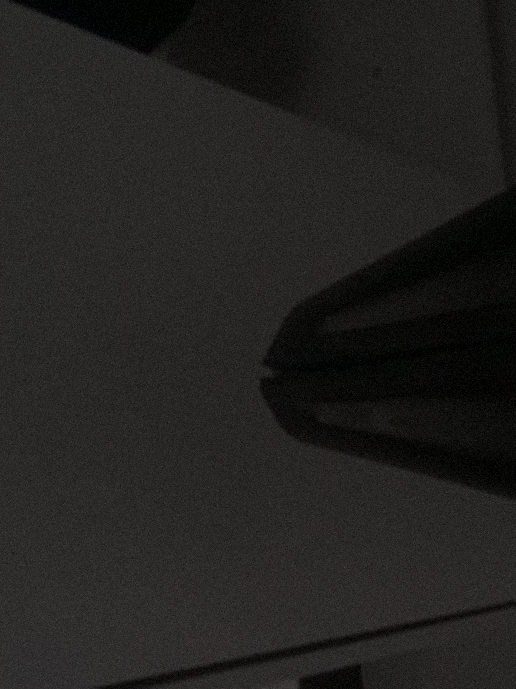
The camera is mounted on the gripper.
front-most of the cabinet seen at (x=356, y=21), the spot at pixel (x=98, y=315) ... spot at pixel (x=98, y=315)
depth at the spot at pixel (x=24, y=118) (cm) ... 31.4
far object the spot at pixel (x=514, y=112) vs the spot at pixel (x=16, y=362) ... spot at pixel (x=514, y=112)
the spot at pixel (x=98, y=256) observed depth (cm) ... 32.1
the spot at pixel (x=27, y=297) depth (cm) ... 29.9
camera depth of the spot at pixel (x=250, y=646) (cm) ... 32.5
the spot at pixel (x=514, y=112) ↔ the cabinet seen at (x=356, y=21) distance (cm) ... 13.3
